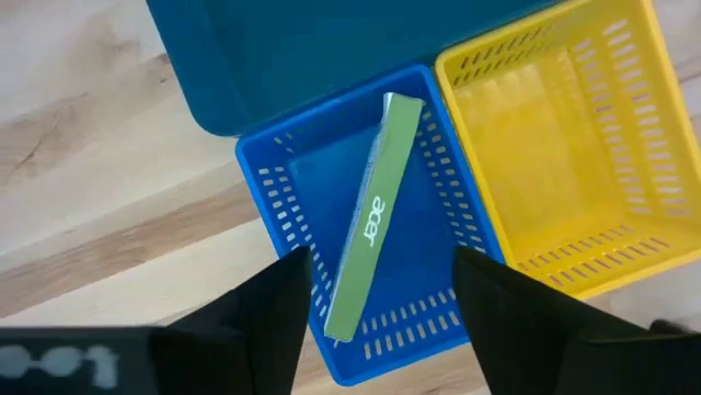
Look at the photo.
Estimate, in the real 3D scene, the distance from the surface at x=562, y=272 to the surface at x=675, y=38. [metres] 0.178
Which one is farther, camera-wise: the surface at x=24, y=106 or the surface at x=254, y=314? surface at x=24, y=106
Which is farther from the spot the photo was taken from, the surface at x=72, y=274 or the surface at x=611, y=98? surface at x=72, y=274
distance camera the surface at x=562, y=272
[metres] 0.215
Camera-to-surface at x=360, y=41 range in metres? 0.247
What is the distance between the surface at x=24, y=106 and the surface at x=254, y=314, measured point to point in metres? 0.308
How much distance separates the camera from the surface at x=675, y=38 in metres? 0.237
